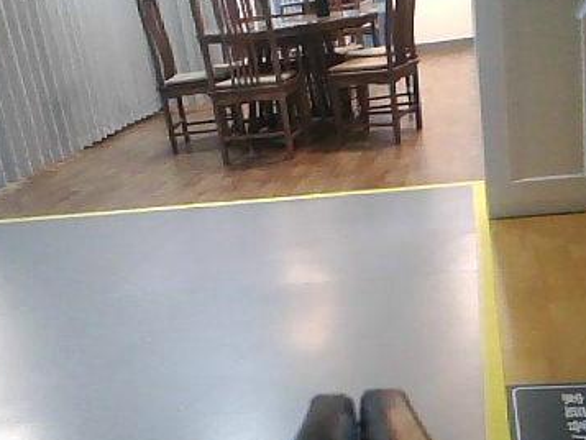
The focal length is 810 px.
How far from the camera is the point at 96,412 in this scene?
2.045 metres

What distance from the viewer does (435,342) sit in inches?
82.91

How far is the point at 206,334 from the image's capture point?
93.99 inches

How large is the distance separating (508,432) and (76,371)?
1233 millimetres

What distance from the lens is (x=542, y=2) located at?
2.884 m

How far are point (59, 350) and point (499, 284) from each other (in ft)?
4.389

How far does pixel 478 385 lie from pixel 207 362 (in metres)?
0.752

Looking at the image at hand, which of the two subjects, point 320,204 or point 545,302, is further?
point 320,204

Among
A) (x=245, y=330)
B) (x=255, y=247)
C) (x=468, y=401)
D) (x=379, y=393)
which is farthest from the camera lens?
(x=255, y=247)

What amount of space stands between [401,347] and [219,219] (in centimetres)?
158.0

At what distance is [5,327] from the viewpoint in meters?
2.733

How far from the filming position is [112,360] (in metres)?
2.334

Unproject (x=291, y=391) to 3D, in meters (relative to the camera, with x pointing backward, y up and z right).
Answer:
(-1.969, -0.419, -0.005)

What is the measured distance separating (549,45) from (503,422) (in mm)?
1705

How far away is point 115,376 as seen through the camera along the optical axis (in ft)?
7.295

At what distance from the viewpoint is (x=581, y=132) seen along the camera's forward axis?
3010 mm

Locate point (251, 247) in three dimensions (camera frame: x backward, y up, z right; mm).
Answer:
(-3084, -103, -156)

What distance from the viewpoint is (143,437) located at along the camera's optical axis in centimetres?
189.2

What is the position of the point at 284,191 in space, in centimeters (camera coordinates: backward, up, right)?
(-386.9, 13.8, -4.0)

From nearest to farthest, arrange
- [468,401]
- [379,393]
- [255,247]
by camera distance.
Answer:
[379,393]
[468,401]
[255,247]

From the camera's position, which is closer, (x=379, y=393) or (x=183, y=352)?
(x=379, y=393)

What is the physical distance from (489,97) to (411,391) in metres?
1.513
